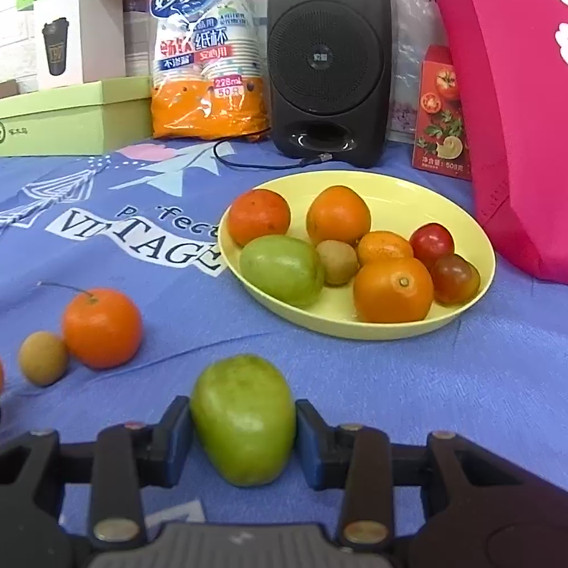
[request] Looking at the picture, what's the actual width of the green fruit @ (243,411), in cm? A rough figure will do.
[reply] 3 centimeters
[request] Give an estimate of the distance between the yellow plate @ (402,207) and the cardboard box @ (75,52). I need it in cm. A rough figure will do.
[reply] 46 centimeters
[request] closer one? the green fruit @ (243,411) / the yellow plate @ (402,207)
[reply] The green fruit
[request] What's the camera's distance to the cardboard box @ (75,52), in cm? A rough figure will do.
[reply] 47 centimeters
